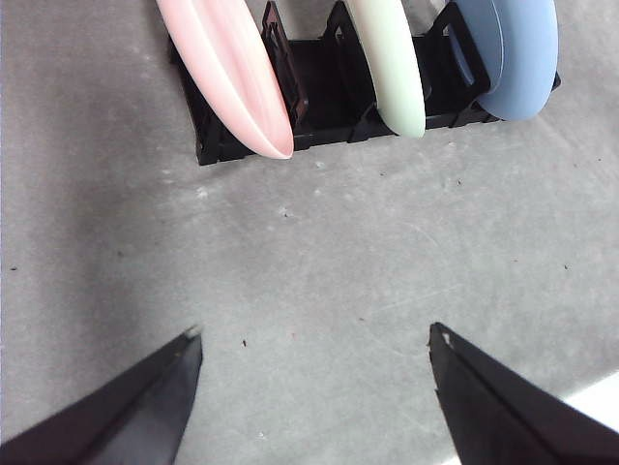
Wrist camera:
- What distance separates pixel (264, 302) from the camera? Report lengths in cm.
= 38.3
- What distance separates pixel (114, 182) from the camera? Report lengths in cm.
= 36.9
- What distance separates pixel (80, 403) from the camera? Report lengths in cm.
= 8.4
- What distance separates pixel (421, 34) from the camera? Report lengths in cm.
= 54.1
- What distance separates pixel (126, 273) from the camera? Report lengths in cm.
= 35.2
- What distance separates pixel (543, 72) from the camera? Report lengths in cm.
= 40.1
